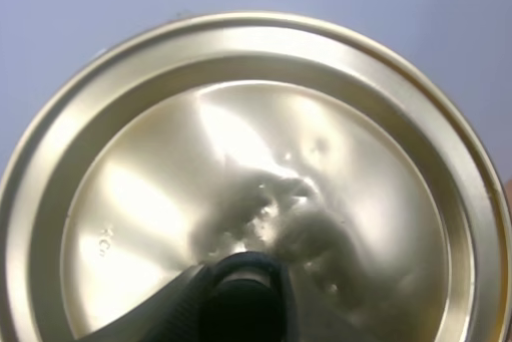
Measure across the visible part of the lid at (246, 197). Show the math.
Actual span: about 17.1 cm
Opposite edges: (4, 175), (510, 222)
Apparent span = sqrt((510 - 4)^2 + (222 - 175)^2) = 508 px
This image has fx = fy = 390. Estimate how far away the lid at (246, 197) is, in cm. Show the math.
Distance from the camera = focal length * actual span / apparent span = 390 * 17.1 / 508 = 13.1 cm
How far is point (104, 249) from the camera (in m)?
0.138
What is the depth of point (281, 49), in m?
0.128
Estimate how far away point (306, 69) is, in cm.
13.1
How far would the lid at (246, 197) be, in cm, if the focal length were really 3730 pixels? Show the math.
Distance from the camera = focal length * actual span / apparent span = 3730 * 17.1 / 508 = 125.6 cm
